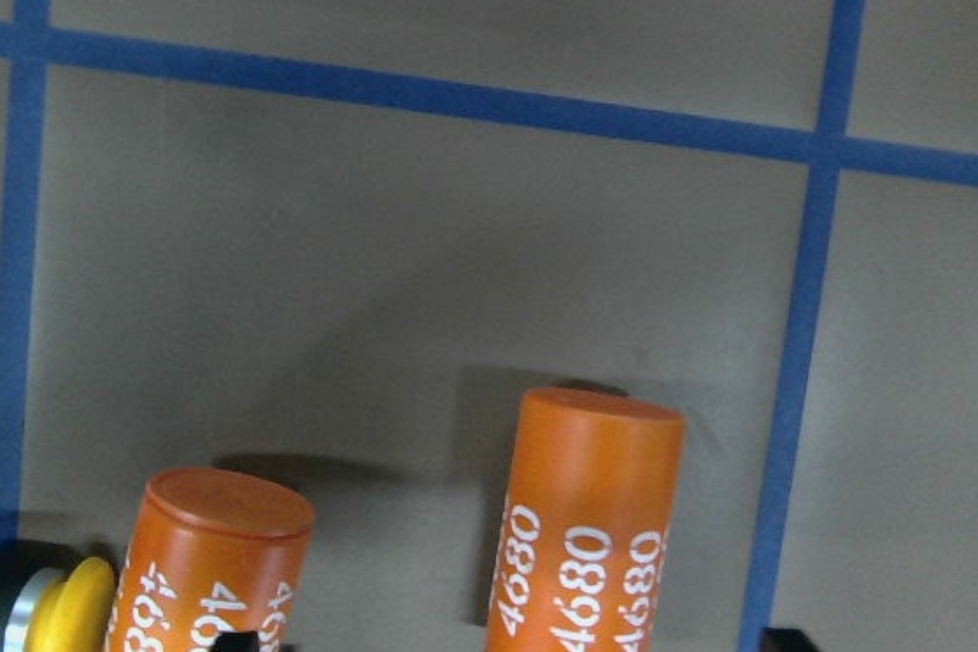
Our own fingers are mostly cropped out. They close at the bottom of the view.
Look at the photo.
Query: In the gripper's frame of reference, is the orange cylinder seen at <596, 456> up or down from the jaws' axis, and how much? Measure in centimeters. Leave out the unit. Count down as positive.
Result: -2.5
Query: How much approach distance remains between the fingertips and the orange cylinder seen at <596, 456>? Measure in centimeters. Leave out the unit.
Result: 4.8
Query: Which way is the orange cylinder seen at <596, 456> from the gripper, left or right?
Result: right
